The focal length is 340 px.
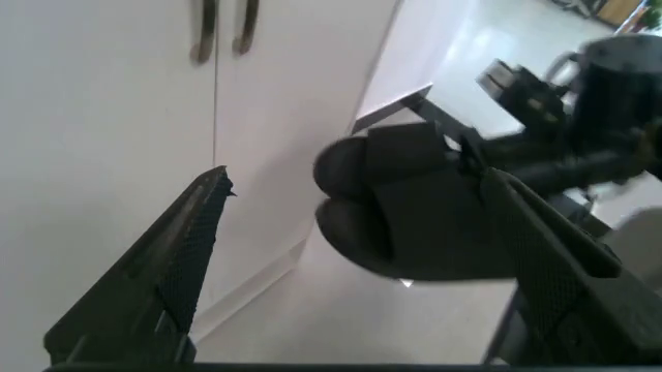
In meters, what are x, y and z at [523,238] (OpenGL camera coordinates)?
(0.061, -0.014, -0.107)

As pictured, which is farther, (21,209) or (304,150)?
(304,150)

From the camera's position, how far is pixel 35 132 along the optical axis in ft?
0.52

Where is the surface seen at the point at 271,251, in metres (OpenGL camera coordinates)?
(-0.076, -0.078, -0.451)

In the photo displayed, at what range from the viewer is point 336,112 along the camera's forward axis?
386 millimetres

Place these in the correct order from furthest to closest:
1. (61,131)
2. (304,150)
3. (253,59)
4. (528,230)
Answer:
(304,150), (253,59), (61,131), (528,230)

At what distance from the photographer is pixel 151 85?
19.1 centimetres

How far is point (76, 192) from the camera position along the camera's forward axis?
18.9 centimetres

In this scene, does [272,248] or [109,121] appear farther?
[272,248]

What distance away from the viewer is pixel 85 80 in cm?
16.3

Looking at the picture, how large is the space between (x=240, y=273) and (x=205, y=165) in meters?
0.20

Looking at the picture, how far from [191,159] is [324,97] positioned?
0.511ft

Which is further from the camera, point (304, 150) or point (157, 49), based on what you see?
point (304, 150)

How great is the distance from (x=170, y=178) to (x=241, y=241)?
0.15 m

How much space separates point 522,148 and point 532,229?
226 mm

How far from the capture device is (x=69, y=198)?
0.19 meters

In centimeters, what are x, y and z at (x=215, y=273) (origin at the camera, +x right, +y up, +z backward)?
(-12.4, -8.8, -37.2)

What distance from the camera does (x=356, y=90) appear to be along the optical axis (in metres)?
0.40

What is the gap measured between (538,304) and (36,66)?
0.21m

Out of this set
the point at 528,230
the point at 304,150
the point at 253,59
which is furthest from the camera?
the point at 304,150

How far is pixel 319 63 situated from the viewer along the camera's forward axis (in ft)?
1.01

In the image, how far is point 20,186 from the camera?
16.6 cm

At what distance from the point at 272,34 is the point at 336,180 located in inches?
6.28
